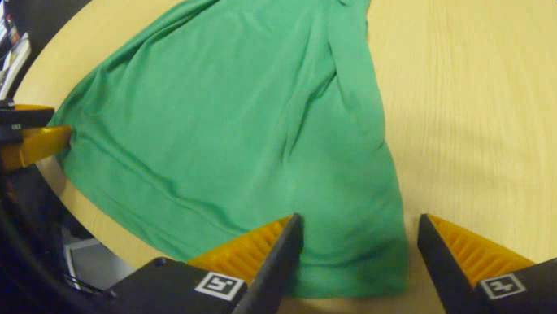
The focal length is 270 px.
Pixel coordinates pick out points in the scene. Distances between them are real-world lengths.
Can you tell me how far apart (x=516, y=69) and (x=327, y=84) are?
0.657 feet

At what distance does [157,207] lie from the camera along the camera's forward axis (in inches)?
6.95

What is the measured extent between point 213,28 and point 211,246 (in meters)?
0.241

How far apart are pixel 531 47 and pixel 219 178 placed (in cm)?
36.5

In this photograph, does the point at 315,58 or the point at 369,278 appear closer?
the point at 369,278

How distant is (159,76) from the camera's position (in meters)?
0.231

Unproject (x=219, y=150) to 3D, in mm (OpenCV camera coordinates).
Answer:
(-43, -4, 189)

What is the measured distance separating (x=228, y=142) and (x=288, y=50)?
0.110 metres

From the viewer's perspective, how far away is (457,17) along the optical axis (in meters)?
0.207

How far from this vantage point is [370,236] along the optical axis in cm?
14.4

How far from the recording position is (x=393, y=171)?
159 mm

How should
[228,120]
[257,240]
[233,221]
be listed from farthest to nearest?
1. [228,120]
2. [233,221]
3. [257,240]

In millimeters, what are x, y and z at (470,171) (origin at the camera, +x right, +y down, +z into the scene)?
(129, 17, 145)

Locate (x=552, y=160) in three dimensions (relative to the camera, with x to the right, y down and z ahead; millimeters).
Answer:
(216, 18, 125)

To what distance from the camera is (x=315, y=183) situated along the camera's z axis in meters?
0.167

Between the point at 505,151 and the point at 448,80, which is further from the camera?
the point at 448,80

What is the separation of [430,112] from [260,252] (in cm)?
16.1

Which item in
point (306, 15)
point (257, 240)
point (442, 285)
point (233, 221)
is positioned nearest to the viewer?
point (442, 285)

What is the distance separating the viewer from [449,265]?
0.287 feet

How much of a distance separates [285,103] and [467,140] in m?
0.141

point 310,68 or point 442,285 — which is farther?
point 310,68

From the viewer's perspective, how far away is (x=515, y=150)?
13.9cm

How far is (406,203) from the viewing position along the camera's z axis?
0.149 m
